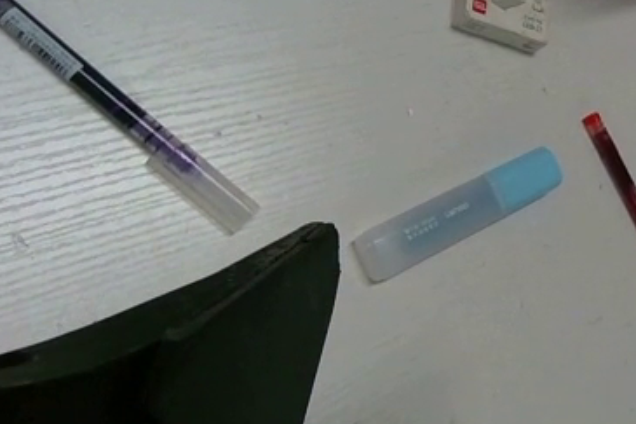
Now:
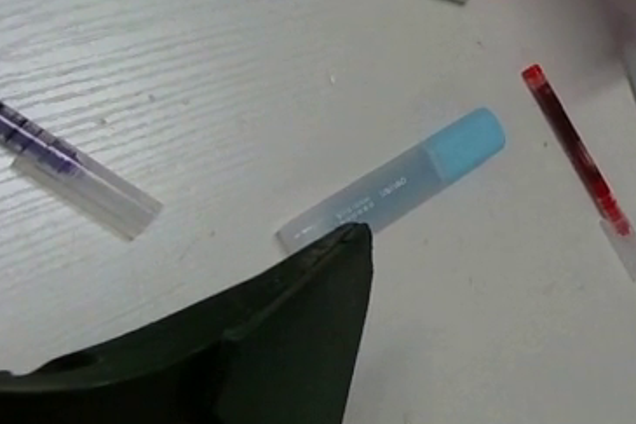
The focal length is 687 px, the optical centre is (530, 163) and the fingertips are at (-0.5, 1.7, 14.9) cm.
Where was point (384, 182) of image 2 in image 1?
[449, 205]
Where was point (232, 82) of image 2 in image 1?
[325, 109]
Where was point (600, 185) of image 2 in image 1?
out of view
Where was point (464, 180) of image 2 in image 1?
[522, 211]
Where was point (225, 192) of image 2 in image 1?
[311, 202]
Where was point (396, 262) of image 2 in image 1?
[454, 280]
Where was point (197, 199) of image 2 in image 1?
[288, 205]
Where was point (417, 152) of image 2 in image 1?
[480, 182]
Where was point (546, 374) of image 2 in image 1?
[589, 400]
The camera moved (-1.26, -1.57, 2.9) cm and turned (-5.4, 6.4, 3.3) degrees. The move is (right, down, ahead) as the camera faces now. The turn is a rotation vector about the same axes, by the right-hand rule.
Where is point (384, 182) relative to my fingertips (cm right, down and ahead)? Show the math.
Match in image 1: (449, 205)
Lens distortion: small
Without the rotation = (449, 205) rotated by (5.4, -6.4, -3.3) degrees = (371, 147)
Shift in y = 147 − 182 = -35 px
Pixels from centre = 147 − 163 = -16 px
Depth = (focal length × move down − pixels from centre × move ahead) / shift = (687 × (-1.57) − (-16) × 2.9) / (-35) = (-1078.59 − (-46.4)) / (-35) = -1032.19 / (-35) = 29.5 cm
Right of the camera = (x − centre x) × depth / focal length = (384 − 530) × 29.5 / 687 = -6.3 cm
Down from the camera = (y − centre y) × depth / focal length = (182 − 163) × 29.5 / 687 = 0.8 cm
Offset = (right, down, depth) − fingertips = (-6.3, 0.8, 29.5) − (-0.5, 1.7, 14.9) = (-5.8, -0.9, 14.6) cm
If I closed now, would that point be between the fingertips? no
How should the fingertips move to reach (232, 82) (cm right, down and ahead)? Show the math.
Match in image 1: (325, 109)
Lens distortion: small
Without the rotation = (325, 109) rotated by (5.4, -6.4, -3.3) degrees = (230, 54)
Shift in y = 54 − 82 = -28 px
Pixels from centre = 54 − 163 = -109 px
Depth = (focal length × move down − pixels from centre × move ahead) / shift = (687 × (-1.57) − (-109) × 2.9) / (-28) = (-1078.59 − (-316.1)) / (-28) = -762.49 / (-28) = 27.2 cm
Right of the camera = (x − centre x) × depth / focal length = (232 − 530) × 27.2 / 687 = -11.8 cm
Down from the camera = (y − centre y) × depth / focal length = (82 − 163) × 27.2 / 687 = -3.2 cm
Offset = (right, down, depth) − fingertips = (-11.8, -3.2, 27.2) − (-0.5, 1.7, 14.9) = (-11.3, -4.9, 12.3) cm
If I closed now, would that point be between the fingertips? no
